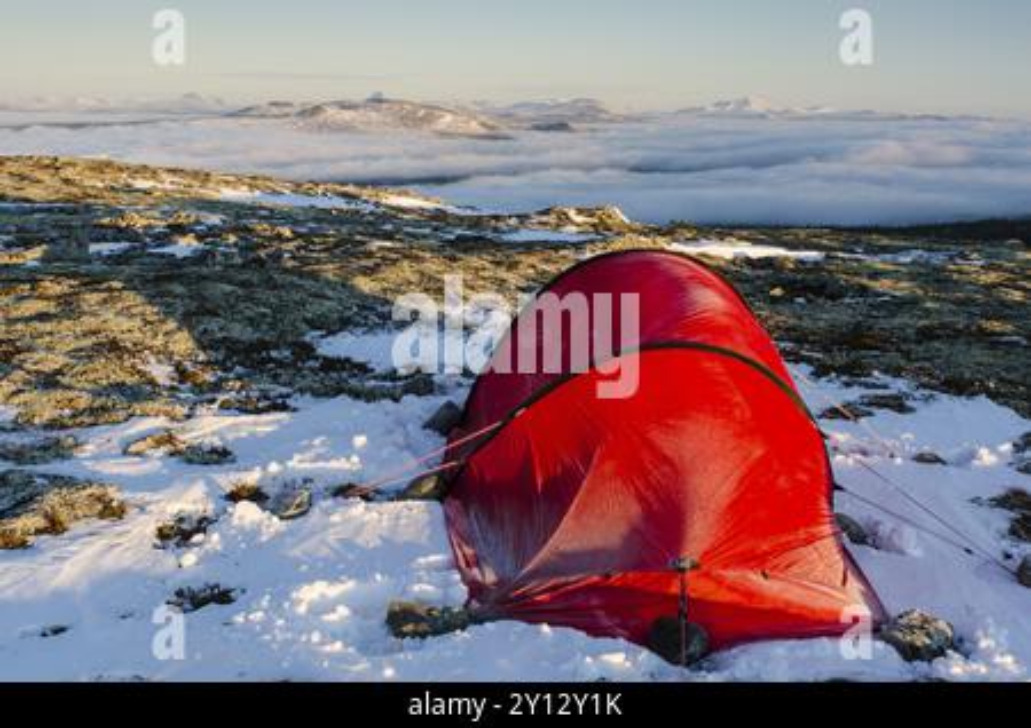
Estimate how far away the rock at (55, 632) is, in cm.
863.3
